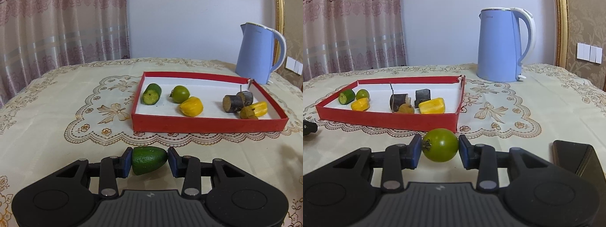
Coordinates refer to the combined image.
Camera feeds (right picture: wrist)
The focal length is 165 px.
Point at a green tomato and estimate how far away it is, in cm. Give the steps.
Position in the image: (440, 145)
Edge pixels: (439, 128), (441, 162)
Span in the image = √((441 - 439)² + (162 - 128)²) = 34 px
Real span ≈ 2.8 cm
Depth = focal length × real span / span in the image = 165 × 2.8 / 34 = 13.6 cm
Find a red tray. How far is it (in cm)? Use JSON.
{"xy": [388, 120], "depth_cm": 25.8}
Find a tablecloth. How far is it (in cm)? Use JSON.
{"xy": [522, 108], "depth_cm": 30.8}
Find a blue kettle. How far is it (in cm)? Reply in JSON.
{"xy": [500, 46], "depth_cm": 44.3}
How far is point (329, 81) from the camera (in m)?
0.62
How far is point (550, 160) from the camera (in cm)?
17.0
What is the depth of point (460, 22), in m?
1.11
